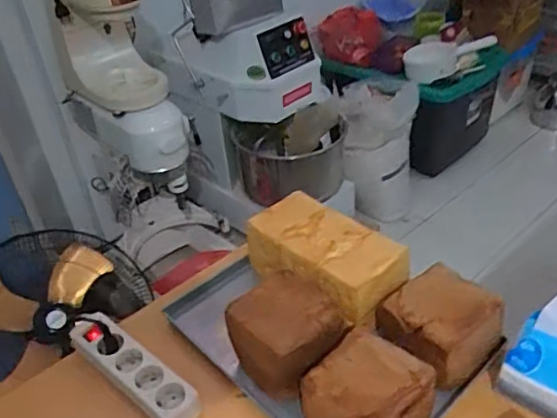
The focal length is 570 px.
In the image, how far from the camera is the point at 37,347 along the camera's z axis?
1299 mm

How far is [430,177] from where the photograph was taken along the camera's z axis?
2.143m

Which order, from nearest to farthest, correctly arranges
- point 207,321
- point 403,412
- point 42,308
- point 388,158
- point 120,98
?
point 403,412, point 207,321, point 42,308, point 120,98, point 388,158

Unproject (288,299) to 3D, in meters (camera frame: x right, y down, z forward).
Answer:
(0.013, 0.116, 0.730)

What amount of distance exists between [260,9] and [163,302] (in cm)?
99.0

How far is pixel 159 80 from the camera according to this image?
136.1 cm

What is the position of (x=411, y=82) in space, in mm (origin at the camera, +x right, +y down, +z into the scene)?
(490, -467, 2112)

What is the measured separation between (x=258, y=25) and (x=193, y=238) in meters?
0.709

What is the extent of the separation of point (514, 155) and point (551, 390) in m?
1.877

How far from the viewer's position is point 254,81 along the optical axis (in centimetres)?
161.4

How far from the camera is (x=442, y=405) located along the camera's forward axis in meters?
0.716

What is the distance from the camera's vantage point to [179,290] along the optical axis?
901mm

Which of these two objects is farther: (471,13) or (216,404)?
(471,13)

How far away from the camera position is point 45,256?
1.405 meters

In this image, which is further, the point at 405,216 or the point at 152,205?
the point at 405,216

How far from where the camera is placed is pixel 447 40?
222.2 cm

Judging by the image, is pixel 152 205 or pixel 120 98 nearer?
pixel 120 98

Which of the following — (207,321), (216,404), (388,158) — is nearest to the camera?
(216,404)

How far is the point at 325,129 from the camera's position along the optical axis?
5.750ft

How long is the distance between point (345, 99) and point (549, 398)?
1576 mm

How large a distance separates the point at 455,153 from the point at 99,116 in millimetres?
1351

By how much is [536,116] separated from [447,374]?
205.9 centimetres

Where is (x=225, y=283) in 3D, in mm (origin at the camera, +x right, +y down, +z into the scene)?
(-84, 117, 900)
